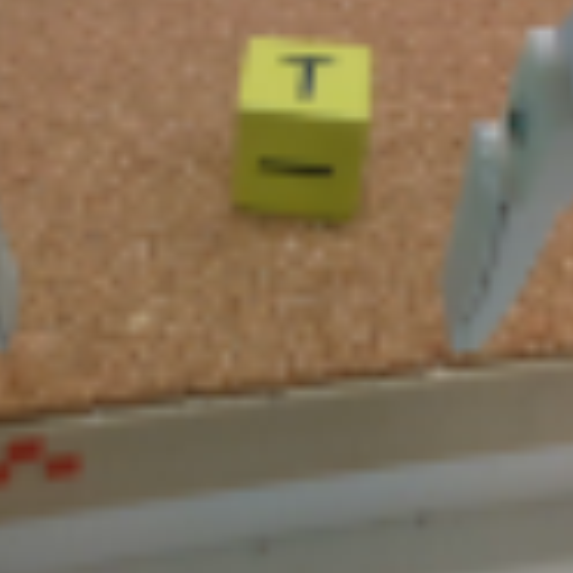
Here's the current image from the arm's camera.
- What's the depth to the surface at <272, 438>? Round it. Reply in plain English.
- The surface at <272, 438> lies at roughly 24 cm from the camera.
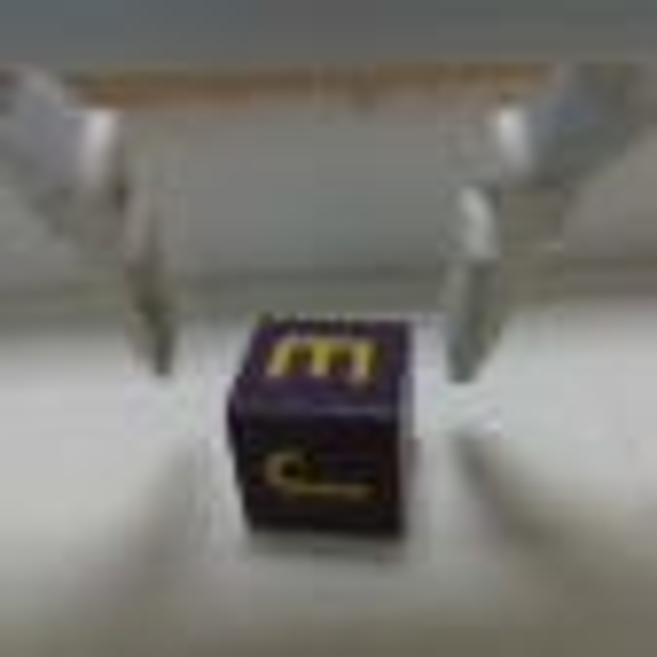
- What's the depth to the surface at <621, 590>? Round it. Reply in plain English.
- The surface at <621, 590> lies at roughly 16 cm from the camera.
